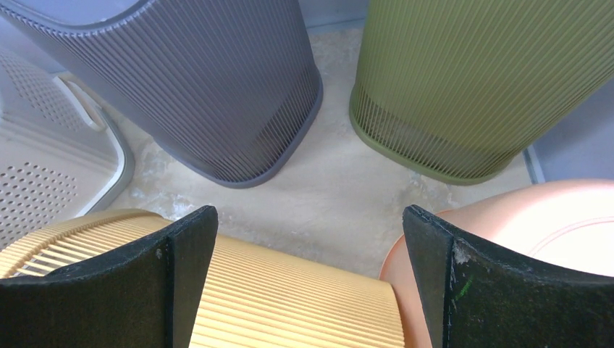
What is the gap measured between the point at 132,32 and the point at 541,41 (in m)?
0.26

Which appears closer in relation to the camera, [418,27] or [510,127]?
[418,27]

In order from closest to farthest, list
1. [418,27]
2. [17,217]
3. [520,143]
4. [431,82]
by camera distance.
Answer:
1. [418,27]
2. [431,82]
3. [520,143]
4. [17,217]

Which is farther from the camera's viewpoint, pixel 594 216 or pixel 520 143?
pixel 520 143

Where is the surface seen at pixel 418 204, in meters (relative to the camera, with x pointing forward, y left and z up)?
(0.434, -0.147, -0.036)

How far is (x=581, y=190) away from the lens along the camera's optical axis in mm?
181

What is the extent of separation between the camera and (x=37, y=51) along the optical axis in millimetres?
520

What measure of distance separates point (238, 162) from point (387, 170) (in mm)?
209

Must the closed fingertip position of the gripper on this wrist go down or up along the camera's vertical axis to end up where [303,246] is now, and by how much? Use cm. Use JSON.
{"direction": "down", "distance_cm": 7.9}

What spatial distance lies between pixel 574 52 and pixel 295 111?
0.29m

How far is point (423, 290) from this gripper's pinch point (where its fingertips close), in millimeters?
60

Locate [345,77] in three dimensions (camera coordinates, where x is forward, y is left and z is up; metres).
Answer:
(0.497, -0.052, 0.159)

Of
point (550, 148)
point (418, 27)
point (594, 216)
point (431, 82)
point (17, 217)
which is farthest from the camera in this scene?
point (550, 148)

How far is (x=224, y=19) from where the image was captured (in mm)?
238

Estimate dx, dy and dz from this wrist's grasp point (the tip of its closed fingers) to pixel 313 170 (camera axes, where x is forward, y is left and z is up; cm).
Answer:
(31.3, -0.2, 2.8)

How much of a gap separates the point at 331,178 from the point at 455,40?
0.26 meters

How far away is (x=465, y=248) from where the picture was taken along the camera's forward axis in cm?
9.1

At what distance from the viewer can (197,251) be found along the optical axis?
0.405 feet

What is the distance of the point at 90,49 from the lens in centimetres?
19.5

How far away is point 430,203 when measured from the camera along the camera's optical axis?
43.2cm

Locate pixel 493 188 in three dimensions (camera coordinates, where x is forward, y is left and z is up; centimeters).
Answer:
(42.9, -24.9, -1.4)

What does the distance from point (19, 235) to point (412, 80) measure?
1.687 ft

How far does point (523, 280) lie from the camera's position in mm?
65

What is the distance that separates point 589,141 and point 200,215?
471mm

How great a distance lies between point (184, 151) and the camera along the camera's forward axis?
0.36 m

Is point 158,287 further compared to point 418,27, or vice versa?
point 418,27

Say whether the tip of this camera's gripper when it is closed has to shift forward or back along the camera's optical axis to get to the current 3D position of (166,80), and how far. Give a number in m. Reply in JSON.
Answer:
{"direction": "forward", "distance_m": 0.085}
